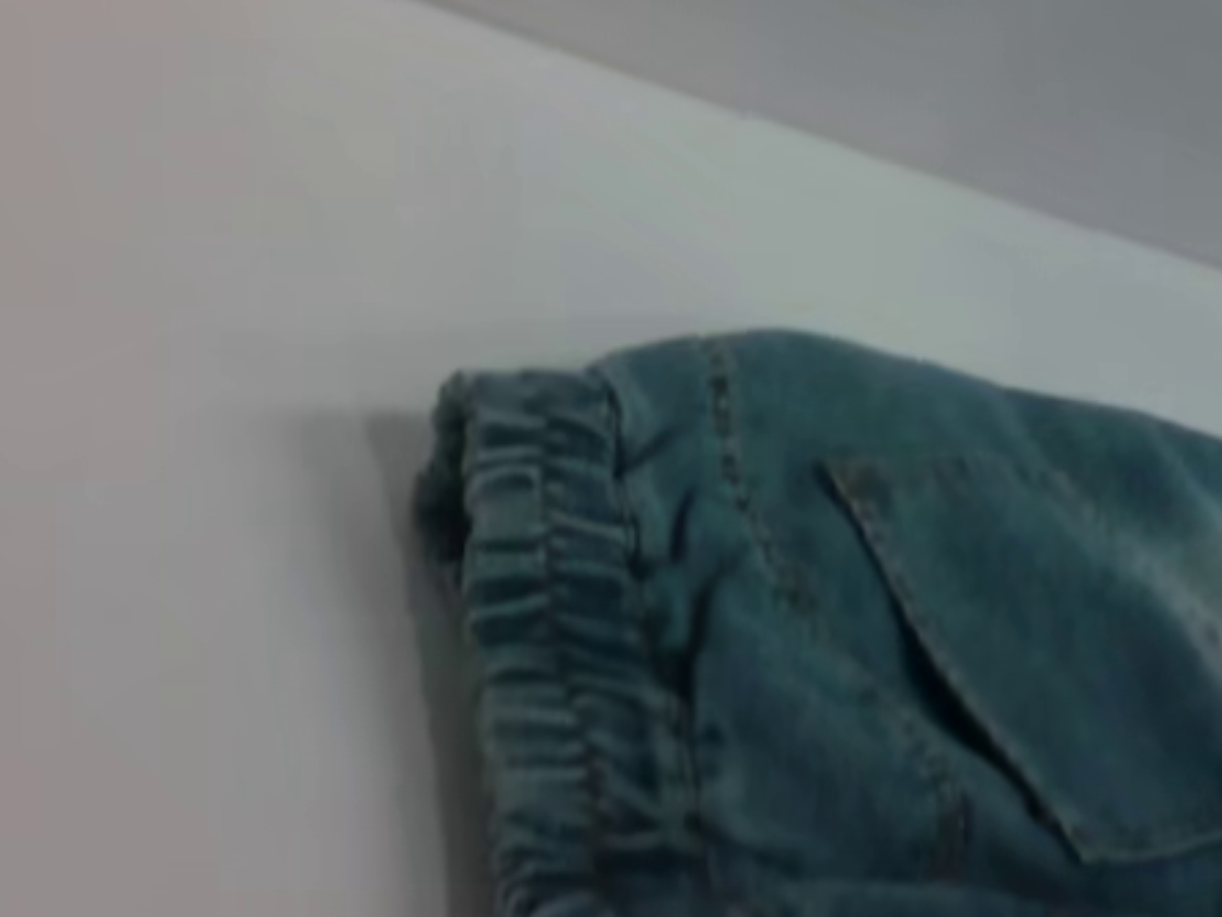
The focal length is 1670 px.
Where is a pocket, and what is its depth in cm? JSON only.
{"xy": [1036, 613], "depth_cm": 45.2}
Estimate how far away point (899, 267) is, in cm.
53.8
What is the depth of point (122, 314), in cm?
33.9
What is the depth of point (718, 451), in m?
0.40
